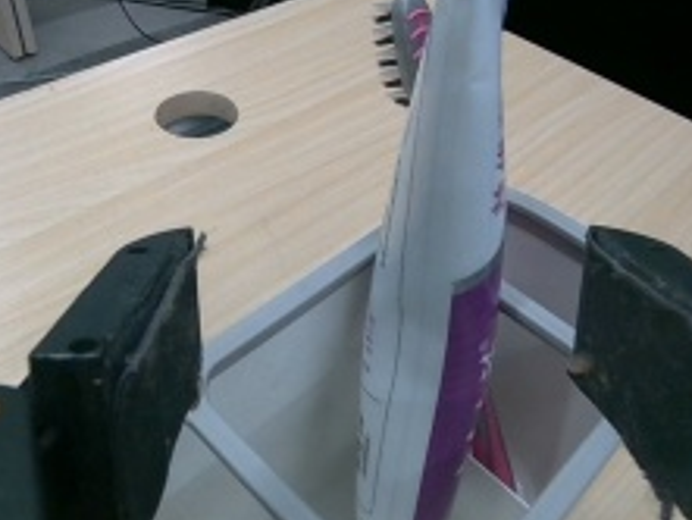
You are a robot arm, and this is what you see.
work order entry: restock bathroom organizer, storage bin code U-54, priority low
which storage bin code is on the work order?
the storage bin code is U-54.
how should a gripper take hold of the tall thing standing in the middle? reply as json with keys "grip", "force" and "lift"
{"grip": "close the jaws on both sides of the body", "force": "gentle, so it doesn't get squeezed too hard", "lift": "straight up until it clears the holder"}
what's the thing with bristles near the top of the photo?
a toothbrush
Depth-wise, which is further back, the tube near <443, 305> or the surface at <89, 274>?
the surface at <89, 274>
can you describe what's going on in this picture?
two dark gripper jaws are open on either side of a white and purple tube that stands in a grey-rimmed holder with compartments. a toothbrush head pokes out behind the tube, and it all sits on a light wood-look tabletop with a round hole in it.
